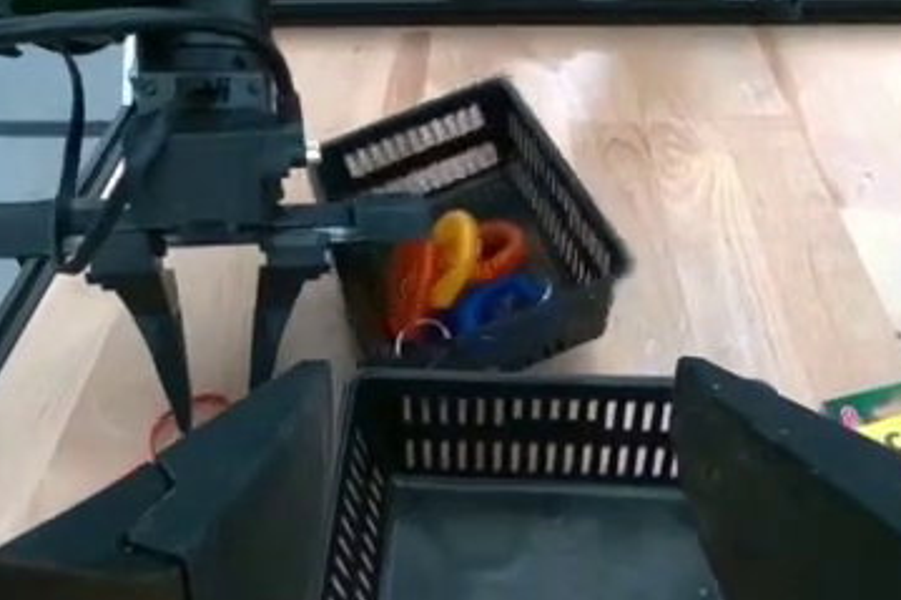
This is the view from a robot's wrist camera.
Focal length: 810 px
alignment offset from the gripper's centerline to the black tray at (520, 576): 0.03 m to the right; 0.16 m down
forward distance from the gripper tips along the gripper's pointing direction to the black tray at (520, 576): 0.14 m
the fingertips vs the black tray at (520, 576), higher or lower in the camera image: higher
